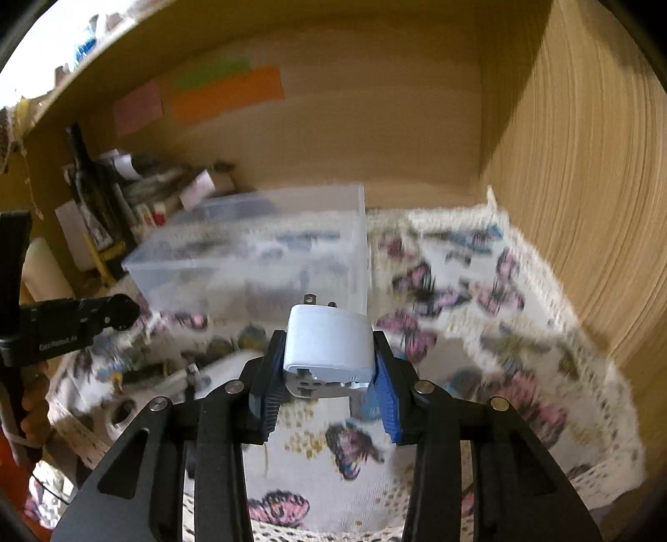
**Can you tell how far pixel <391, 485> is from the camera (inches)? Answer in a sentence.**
Relative to the camera, pixel <391, 485> sits at a depth of 4.4 in.

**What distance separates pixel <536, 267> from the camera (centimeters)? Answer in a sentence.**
Relative to the camera, pixel <536, 267> sits at a depth of 21.2 cm.

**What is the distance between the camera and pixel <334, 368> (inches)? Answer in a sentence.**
In camera coordinates, pixel <334, 368> has a depth of 3.6 in.

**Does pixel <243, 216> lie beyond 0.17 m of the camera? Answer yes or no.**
Yes.

